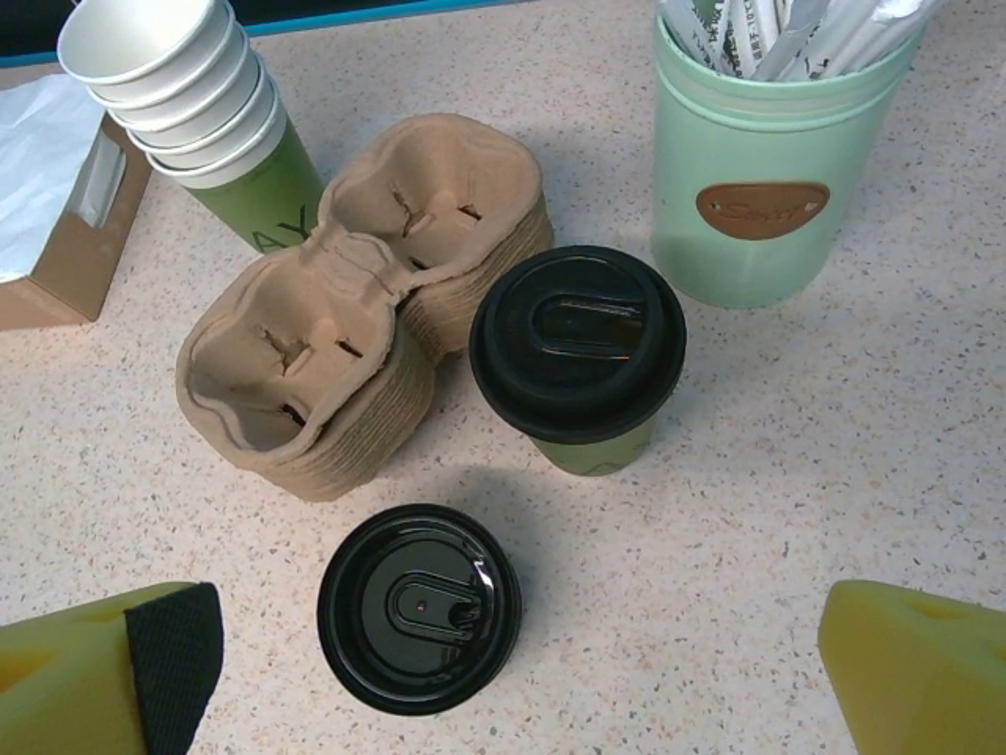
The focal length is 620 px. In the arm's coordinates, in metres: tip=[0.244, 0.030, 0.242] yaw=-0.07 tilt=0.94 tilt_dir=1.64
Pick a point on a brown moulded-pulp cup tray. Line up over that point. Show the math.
Brown moulded-pulp cup tray: pixel (362, 321)
Where the gripper would land: (603, 668)
Error right in the picture ~ -0.102 m
Error up in the picture ~ 0.154 m
Picture right, in the arm's axes = (cos(yaw), sin(yaw)) = (cos(-0.07), sin(-0.07)) = (0.998, -0.070)
Picture up, in the arm's axes = (-sin(yaw), cos(yaw)) = (0.070, 0.998)
Move = error right * picture right + error up * picture up = -0.102 * (0.998, -0.070) + 0.154 * (0.070, 0.998) = (-0.091, 0.161) m
New position = tip + move = (0.244, 0.030) + (-0.091, 0.161) = (0.153, 0.191) m
Length of the move = sqrt((-0.091)**2 + 0.161**2) = 0.185 m
Already lined up (within 0.02 m)? 0.185 >= 0.02, so no
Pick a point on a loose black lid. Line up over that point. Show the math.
Loose black lid: pixel (418, 606)
Where the gripper would land: (603, 668)
Error right in the picture ~ -0.081 m
Error up in the picture ~ 0.026 m
Picture right, in the arm's axes = (cos(yaw), sin(yaw)) = (cos(-0.07), sin(-0.07)) = (0.998, -0.070)
Picture up, in the arm's axes = (-sin(yaw), cos(yaw)) = (0.070, 0.998)
Move = error right * picture right + error up * picture up = -0.081 * (0.998, -0.070) + 0.026 * (0.070, 0.998) = (-0.079, 0.032) m
New position = tip + move = (0.244, 0.030) + (-0.079, 0.032) = (0.165, 0.062) m
Length of the move = sqrt((-0.079)**2 + 0.032**2) = 0.085 m
Already lined up (within 0.02 m)? 0.085 >= 0.02, so no
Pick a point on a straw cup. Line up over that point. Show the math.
Straw cup: pixel (763, 181)
Where the gripper would land: (603, 668)
Error right in the picture ~ 0.091 m
Error up in the picture ~ 0.193 m
Picture right, in the arm's axes = (cos(yaw), sin(yaw)) = (cos(-0.07), sin(-0.07)) = (0.998, -0.070)
Picture up, in the arm's axes = (-sin(yaw), cos(yaw)) = (0.070, 0.998)
Move = error right * picture right + error up * picture up = 0.091 * (0.998, -0.070) + 0.193 * (0.070, 0.998) = (0.104, 0.186) m
New position = tip + move = (0.244, 0.030) + (0.104, 0.186) = (0.348, 0.216) m
Length of the move = sqrt(0.104**2 + 0.186**2) = 0.213 m
Already lined up (within 0.02 m)? 0.213 >= 0.02, so no
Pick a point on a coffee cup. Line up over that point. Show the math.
Coffee cup: pixel (579, 342)
Where the gripper would land: (603, 668)
Error right in the picture ~ 0.005 m (measured in the arm's xy plane; from this camera angle, the point appears left of the landing spot)
Error up in the picture ~ 0.113 m
Picture right, in the arm's axes = (cos(yaw), sin(yaw)) = (cos(-0.07), sin(-0.07)) = (0.998, -0.070)
Picture up, in the arm's axes = (-sin(yaw), cos(yaw)) = (0.070, 0.998)
Move = error right * picture right + error up * picture up = 0.005 * (0.998, -0.070) + 0.113 * (0.070, 0.998) = (0.013, 0.112) m
New position = tip + move = (0.244, 0.030) + (0.013, 0.112) = (0.257, 0.142) m
Length of the move = sqrt(0.013**2 + 0.112**2) = 0.113 m
Already lined up (within 0.02 m)? 0.113 >= 0.02, so no
